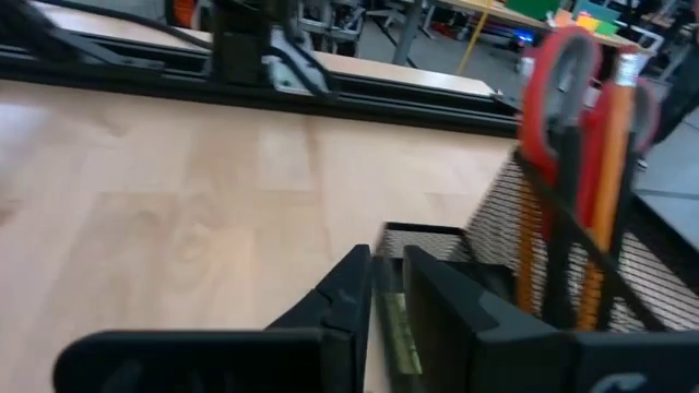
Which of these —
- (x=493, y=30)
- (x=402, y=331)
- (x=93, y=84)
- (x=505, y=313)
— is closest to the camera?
(x=505, y=313)

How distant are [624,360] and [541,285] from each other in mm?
142

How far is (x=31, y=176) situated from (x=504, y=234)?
10.98 inches

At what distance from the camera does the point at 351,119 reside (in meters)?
0.367

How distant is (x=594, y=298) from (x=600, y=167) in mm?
63

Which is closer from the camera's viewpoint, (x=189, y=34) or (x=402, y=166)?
(x=402, y=166)

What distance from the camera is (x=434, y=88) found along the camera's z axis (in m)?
0.431

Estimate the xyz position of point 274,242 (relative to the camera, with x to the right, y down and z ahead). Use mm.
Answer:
(-48, 29, 223)

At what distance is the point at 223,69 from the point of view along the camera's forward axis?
319 millimetres

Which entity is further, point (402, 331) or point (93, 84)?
point (93, 84)

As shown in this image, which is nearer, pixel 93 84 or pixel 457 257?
pixel 457 257

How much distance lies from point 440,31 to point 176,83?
15.124ft

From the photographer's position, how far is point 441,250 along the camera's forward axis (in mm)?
218

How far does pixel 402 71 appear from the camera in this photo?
0.507 meters

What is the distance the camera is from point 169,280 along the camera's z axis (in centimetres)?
18.7

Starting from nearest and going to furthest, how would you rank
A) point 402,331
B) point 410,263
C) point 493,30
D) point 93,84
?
1. point 410,263
2. point 402,331
3. point 93,84
4. point 493,30

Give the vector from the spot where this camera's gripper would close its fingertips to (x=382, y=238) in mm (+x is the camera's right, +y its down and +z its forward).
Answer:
(8, 5, 95)

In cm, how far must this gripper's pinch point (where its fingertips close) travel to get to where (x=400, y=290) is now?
10.0

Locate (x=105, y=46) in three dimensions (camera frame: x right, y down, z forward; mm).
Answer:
(-221, -136, 314)

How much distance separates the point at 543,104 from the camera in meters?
0.164

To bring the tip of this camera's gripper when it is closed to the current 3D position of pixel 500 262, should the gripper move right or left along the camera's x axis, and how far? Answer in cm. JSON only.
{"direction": "right", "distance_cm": 6.8}

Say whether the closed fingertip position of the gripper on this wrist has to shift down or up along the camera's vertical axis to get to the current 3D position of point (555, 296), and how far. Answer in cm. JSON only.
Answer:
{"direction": "down", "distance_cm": 2.5}

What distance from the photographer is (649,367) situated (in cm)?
3.5

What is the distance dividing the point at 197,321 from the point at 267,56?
250 mm

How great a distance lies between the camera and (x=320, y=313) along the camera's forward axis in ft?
0.208

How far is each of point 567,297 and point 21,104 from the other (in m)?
0.373

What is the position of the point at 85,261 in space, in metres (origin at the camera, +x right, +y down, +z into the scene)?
(-0.138, 0.033, 0.182)
